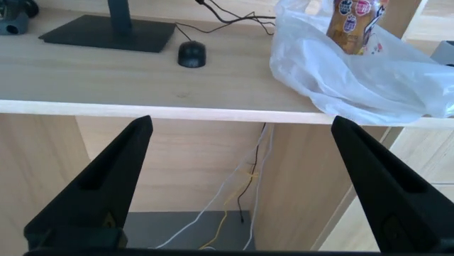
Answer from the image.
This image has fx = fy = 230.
Prompt: Find the purple cap at (x=357, y=24) in the image. Is the black mouse to the right or left of it? Answer in JSON.
Response: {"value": "left"}

Prompt: For the black mouse to reach the white plastic shopping bag at (x=355, y=78), which depth direction relative to the camera is needed: farther or closer? Answer in JSON.
Response: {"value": "closer"}

Prompt: In the wrist camera image, does the black mouse need to be moved right or left to be at the white plastic shopping bag at (x=355, y=78)? Answer in JSON.
Response: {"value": "right"}

Prompt: To drag the purple cap at (x=357, y=24) across to the white plastic shopping bag at (x=355, y=78), does it go up or down in the image? Answer in JSON.
Response: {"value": "down"}

Prompt: Is the black mouse narrow enough to fit in a gripper that opens to 2 cm? Answer in JSON.
Response: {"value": false}

